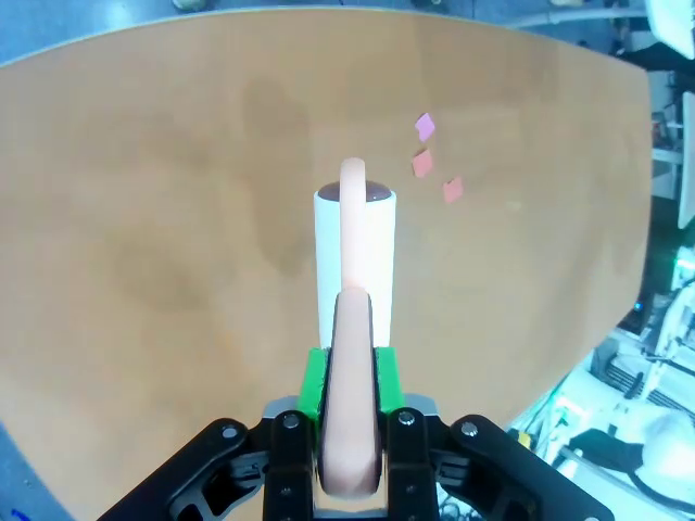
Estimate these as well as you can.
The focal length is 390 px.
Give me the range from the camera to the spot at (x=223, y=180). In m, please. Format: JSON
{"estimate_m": 0.265}

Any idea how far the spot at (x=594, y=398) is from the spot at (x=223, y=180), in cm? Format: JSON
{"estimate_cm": 96.3}

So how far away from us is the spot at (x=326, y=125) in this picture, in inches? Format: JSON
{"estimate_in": 11.6}

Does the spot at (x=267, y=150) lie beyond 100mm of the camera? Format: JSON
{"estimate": true}

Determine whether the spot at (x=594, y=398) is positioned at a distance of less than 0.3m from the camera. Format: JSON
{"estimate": false}

